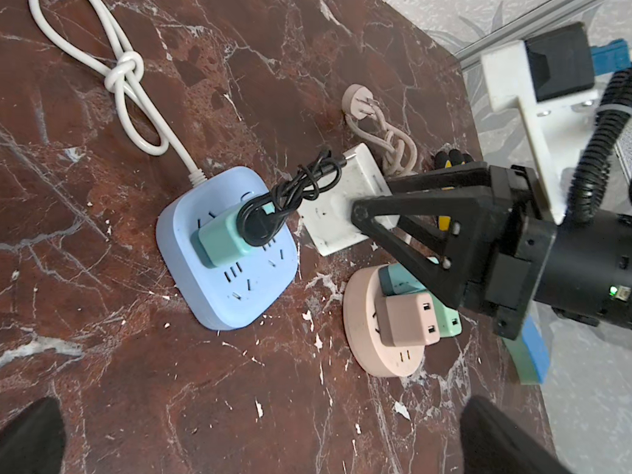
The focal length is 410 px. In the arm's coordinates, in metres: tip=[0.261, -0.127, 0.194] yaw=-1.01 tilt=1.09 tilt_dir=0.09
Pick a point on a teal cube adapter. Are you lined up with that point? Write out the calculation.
Teal cube adapter: pixel (217, 239)
Where the gripper would land, going straight down: (40, 405)
Offset right in the picture ≈ 0.067 m
Offset up in the picture ≈ 0.086 m
Picture right, in the arm's axes = (cos(yaw), sin(yaw)) = (cos(-1.01), sin(-1.01)) = (0.532, -0.847)
Picture up, in the arm's axes = (-sin(yaw), cos(yaw)) = (0.847, 0.532)
Move = offset right × picture right + offset up × picture up = 0.067 × (0.532, -0.847) + 0.086 × (0.847, 0.532) = (0.108, -0.011) m
Target = tip + move = (0.261, -0.127) + (0.108, -0.011) = (0.369, -0.138) m
Distance to move = √(0.108² + (-0.011)²) = 0.109 m
Lined up (within 0.02 m)? 0.109 ≥ 0.02, so no
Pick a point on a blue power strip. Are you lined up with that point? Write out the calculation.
Blue power strip: pixel (230, 294)
Where the gripper would land, going straight down: (40, 405)
Offset right in the picture ≈ 0.100 m
Offset up in the picture ≈ 0.063 m
Picture right, in the arm's axes = (cos(yaw), sin(yaw)) = (cos(-1.01), sin(-1.01)) = (0.532, -0.847)
Picture up, in the arm's axes = (-sin(yaw), cos(yaw)) = (0.847, 0.532)
Move = offset right × picture right + offset up × picture up = 0.100 × (0.532, -0.847) + 0.063 × (0.847, 0.532) = (0.107, -0.051) m
Target = tip + move = (0.261, -0.127) + (0.107, -0.051) = (0.368, -0.178) m
Distance to move = √(0.107² + (-0.051)²) = 0.119 m
Lined up (within 0.02 m)? 0.119 ≥ 0.02, so no
